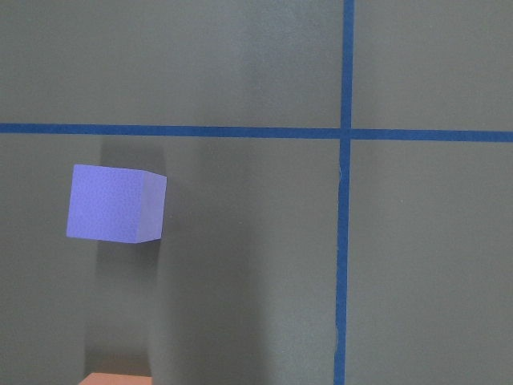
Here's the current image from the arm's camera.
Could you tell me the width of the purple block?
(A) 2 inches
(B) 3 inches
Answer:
(B) 3 inches
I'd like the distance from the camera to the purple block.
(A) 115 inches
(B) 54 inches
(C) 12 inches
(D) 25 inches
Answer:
(C) 12 inches
